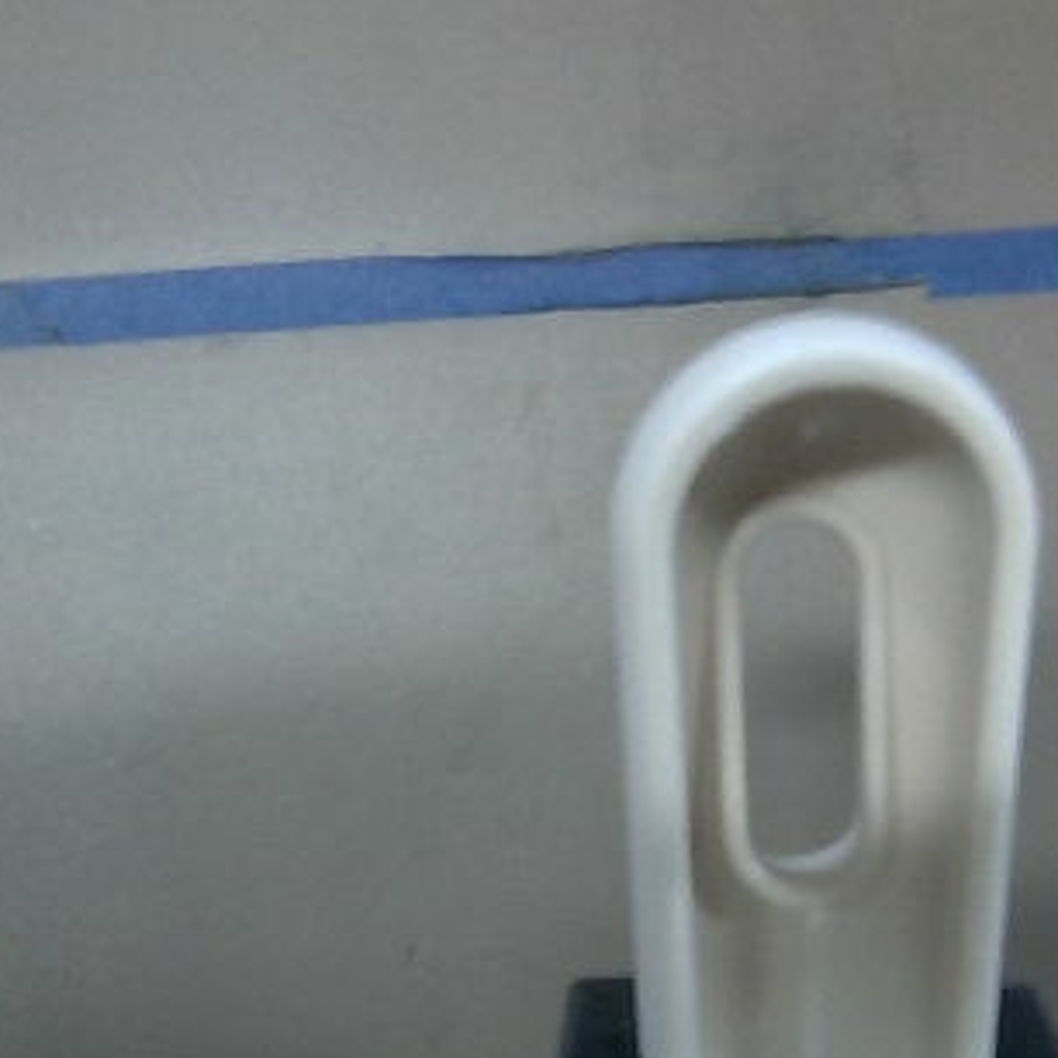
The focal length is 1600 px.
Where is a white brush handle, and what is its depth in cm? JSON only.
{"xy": [817, 990], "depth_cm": 15.9}
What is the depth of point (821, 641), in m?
0.246
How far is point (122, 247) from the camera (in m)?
0.251
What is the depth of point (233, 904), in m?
0.249
